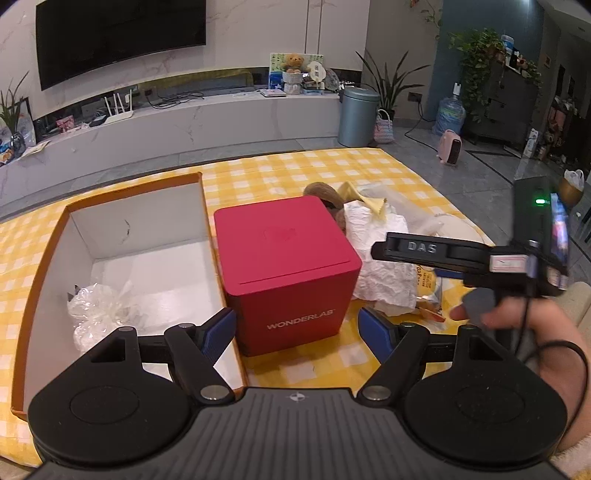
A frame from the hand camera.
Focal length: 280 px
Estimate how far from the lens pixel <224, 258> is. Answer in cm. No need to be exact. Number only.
22
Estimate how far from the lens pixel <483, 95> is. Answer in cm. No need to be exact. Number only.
183
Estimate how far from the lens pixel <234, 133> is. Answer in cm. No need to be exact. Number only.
157
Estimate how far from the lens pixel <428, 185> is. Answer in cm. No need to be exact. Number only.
58
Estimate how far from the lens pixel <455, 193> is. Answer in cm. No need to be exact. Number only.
136
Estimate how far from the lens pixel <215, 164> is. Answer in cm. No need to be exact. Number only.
58
